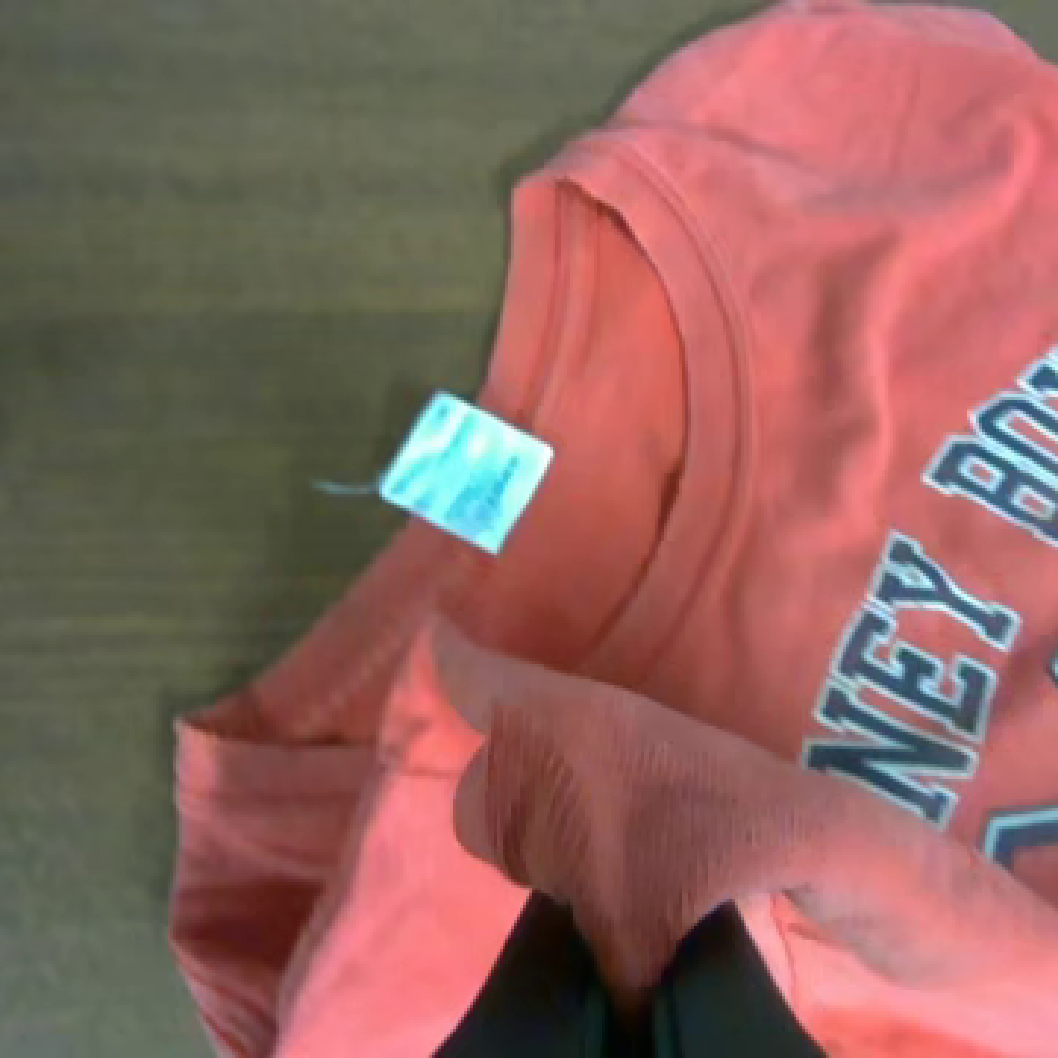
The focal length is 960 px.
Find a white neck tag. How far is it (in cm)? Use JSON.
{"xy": [465, 471], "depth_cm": 25.5}
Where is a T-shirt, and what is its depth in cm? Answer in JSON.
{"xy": [1053, 509], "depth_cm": 28.1}
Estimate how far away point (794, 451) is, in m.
0.27
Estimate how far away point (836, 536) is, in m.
0.27
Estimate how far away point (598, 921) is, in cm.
7.3
